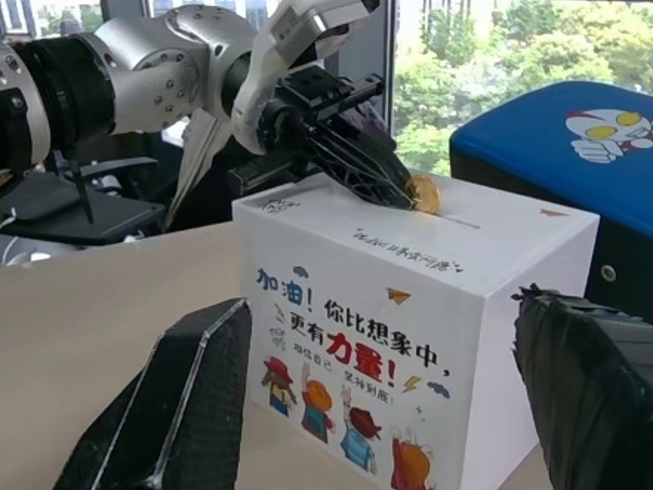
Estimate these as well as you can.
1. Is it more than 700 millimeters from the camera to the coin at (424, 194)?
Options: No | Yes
No
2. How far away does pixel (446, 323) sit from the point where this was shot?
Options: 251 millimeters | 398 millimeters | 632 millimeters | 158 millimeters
251 millimeters
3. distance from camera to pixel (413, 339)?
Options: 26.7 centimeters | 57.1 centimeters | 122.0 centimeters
26.7 centimeters
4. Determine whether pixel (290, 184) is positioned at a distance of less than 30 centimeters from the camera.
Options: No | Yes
No
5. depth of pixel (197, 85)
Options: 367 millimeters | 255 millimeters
367 millimeters
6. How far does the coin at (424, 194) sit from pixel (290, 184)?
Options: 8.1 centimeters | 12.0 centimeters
8.1 centimeters
